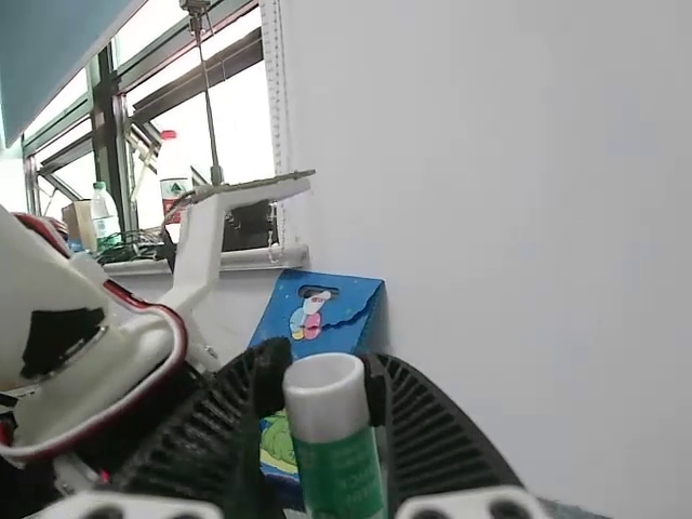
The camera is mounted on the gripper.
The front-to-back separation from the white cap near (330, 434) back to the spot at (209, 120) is 102.1 centimetres.
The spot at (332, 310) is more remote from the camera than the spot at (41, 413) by 48.9 centimetres.
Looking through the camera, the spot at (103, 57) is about 153.9 centimetres away.
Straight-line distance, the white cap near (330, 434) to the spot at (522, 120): 44.1 centimetres.
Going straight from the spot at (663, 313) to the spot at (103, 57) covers 169.0 centimetres.
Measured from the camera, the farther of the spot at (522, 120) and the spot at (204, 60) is the spot at (204, 60).
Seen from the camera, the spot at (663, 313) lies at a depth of 40.9 centimetres.
